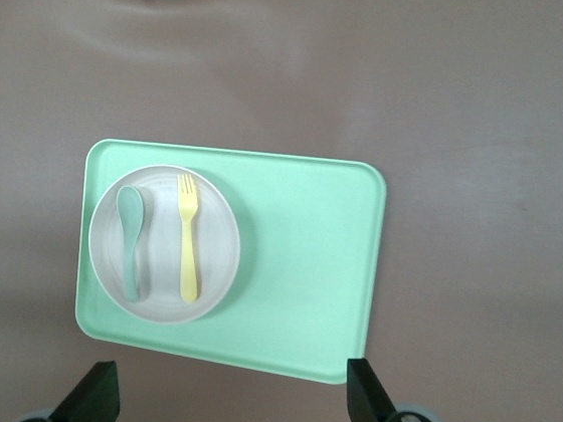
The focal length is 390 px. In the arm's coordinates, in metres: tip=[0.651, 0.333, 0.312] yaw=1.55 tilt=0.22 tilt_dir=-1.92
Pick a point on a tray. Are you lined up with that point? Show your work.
Tray: at (293, 313)
Going straight down, the gripper lands at: (300, 261)
Gap right in the picture ≈ -0.010 m
Gap up in the picture ≈ -0.065 m
Picture right, in the arm's axes = (cos(yaw), sin(yaw)) = (cos(1.55), sin(1.55)) = (0.021, 1.000)
Picture up, in the arm's axes = (-sin(yaw), cos(yaw)) = (-1.000, 0.021)
Move = gap right × picture right + gap up × picture up = -0.010 × (0.021, 1.000) + (-0.065) × (-1.000, 0.021) = (0.065, -0.011) m
Goal = tip + move = (0.651, 0.333) + (0.065, -0.011) = (0.716, 0.322) m
Length of the move = √(0.065² + (-0.011)²) = 0.066 m
Lined up (within 0.02 m)? 0.066 ≥ 0.02, so no
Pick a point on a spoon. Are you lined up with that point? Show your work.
Spoon: at (130, 202)
Going straight down, the gripper lands at: (300, 261)
Gap right in the picture ≈ -0.212 m
Gap up in the picture ≈ 0.074 m
Picture right, in the arm's axes = (cos(yaw), sin(yaw)) = (cos(1.55), sin(1.55)) = (0.021, 1.000)
Picture up, in the arm's axes = (-sin(yaw), cos(yaw)) = (-1.000, 0.021)
Move = gap right × picture right + gap up × picture up = -0.212 × (0.021, 1.000) + 0.074 × (-1.000, 0.021) = (-0.078, -0.210) m
Goal = tip + move = (0.651, 0.333) + (-0.078, -0.210) = (0.573, 0.123) m
Length of the move = √((-0.078)² + (-0.210)²) = 0.224 m
Lined up (within 0.02 m)? 0.224 ≥ 0.02, so no
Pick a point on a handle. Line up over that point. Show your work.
Handle: at (188, 265)
Going straight down, the gripper lands at: (300, 261)
Gap right in the picture ≈ -0.141 m
Gap up in the picture ≈ -0.007 m
Picture right, in the arm's axes = (cos(yaw), sin(yaw)) = (cos(1.55), sin(1.55)) = (0.021, 1.000)
Picture up, in the arm's axes = (-sin(yaw), cos(yaw)) = (-1.000, 0.021)
Move = gap right × picture right + gap up × picture up = -0.141 × (0.021, 1.000) + (-0.007) × (-1.000, 0.021) = (0.004, -0.141) m
Goal = tip + move = (0.651, 0.333) + (0.004, -0.141) = (0.655, 0.192) m
Length of the move = √(0.004² + (-0.141)²) = 0.141 m
Lined up to begin with (within 0.02 m)? 0.141 ≥ 0.02, so no
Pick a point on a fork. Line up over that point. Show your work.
Fork: at (188, 197)
Going straight down, the gripper lands at: (300, 261)
Gap right in the picture ≈ -0.138 m
Gap up in the picture ≈ 0.079 m
Picture right, in the arm's axes = (cos(yaw), sin(yaw)) = (cos(1.55), sin(1.55)) = (0.021, 1.000)
Picture up, in the arm's axes = (-sin(yaw), cos(yaw)) = (-1.000, 0.021)
Move = gap right × picture right + gap up × picture up = -0.138 × (0.021, 1.000) + 0.079 × (-1.000, 0.021) = (-0.082, -0.136) m
Goal = tip + move = (0.651, 0.333) + (-0.082, -0.136) = (0.569, 0.197) m
Length of the move = √((-0.082)² + (-0.136)²) = 0.159 m
Lined up to begin with (within 0.02 m)? 0.159 ≥ 0.02, so no
